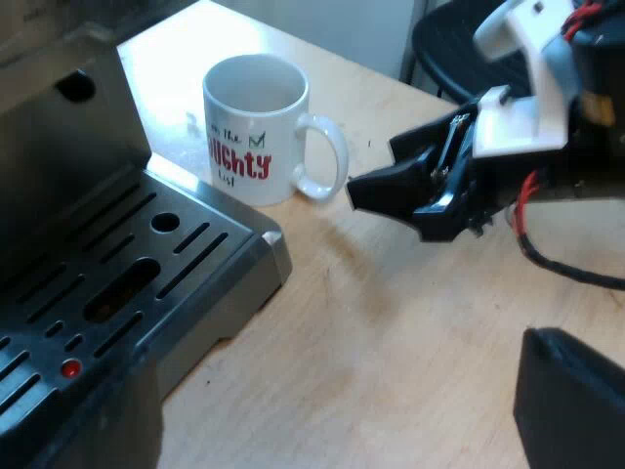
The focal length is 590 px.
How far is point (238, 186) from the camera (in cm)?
47.5
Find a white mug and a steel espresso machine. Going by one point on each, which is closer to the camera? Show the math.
White mug: pixel (259, 119), depth: about 42.2 cm
Steel espresso machine: pixel (131, 269), depth: about 36.9 cm
Depths: 36.9 < 42.2
Answer: steel espresso machine
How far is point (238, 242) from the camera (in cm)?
38.7
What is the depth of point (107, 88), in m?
0.375
